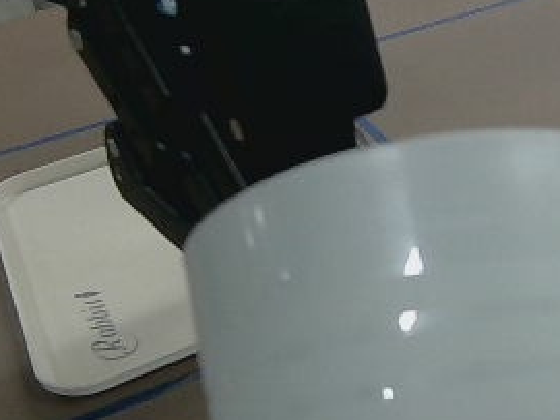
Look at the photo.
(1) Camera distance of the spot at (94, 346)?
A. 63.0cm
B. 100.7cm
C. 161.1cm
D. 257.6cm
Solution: A
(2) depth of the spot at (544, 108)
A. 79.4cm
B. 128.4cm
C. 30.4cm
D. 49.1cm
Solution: A
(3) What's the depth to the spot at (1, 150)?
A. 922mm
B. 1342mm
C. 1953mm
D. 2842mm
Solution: A
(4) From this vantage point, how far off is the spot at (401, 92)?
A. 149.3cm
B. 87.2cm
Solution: B
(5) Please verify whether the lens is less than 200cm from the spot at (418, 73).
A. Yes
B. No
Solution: A
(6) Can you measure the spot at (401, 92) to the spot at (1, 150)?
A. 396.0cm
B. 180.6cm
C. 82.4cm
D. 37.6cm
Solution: D
